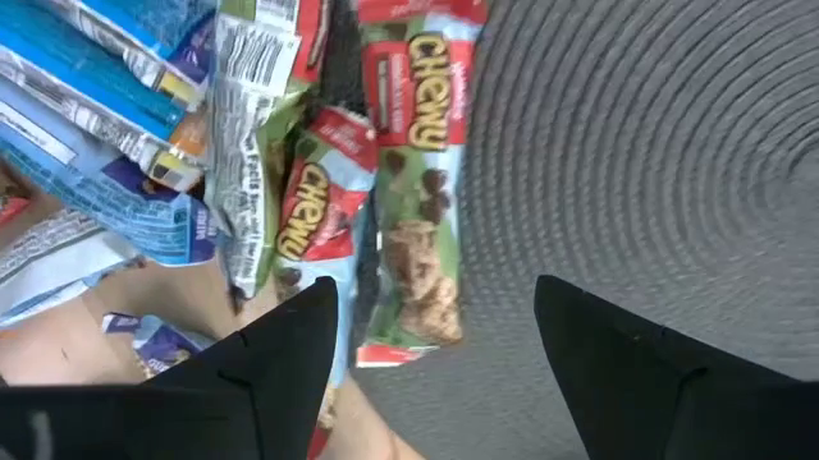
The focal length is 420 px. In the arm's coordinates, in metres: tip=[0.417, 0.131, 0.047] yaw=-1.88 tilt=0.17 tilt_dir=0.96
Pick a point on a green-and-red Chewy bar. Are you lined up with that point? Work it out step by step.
Green-and-red Chewy bar: at (412, 243)
Where the gripper would land: (454, 254)
Offset right in the picture ≈ -0.014 m
Offset up in the picture ≈ 0.004 m
Picture right, in the arm's axes = (cos(yaw), sin(yaw)) = (cos(-1.88), sin(-1.88)) = (-0.304, -0.953)
Picture up, in the arm's axes = (-sin(yaw), cos(yaw)) = (0.953, -0.304)
Move = offset right × picture right + offset up × picture up = -0.014 × (-0.304, -0.953) + 0.004 × (0.953, -0.304) = (0.008, 0.012) m
Target = tip + move = (0.417, 0.131) + (0.008, 0.012) = (0.425, 0.143) m
Length of the move = √(0.008² + 0.012²) = 0.014 m
Lined up (within 0.02 m)? 0.014 < 0.02, so yes
